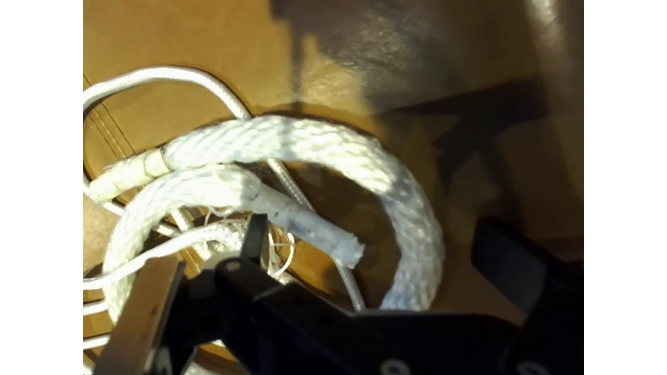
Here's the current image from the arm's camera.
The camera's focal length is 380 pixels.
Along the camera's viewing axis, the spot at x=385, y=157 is 16 cm out.
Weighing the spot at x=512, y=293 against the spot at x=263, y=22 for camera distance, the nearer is the spot at x=512, y=293.
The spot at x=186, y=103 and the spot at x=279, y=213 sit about 7 cm from each other.
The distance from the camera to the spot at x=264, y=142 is 17 cm.
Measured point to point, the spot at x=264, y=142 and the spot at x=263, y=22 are 5 cm apart.
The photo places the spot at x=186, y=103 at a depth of 18 cm.
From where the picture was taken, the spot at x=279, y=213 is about 18 cm away.
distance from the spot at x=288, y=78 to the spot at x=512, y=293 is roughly 12 cm
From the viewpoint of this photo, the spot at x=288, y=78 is 17 cm away.
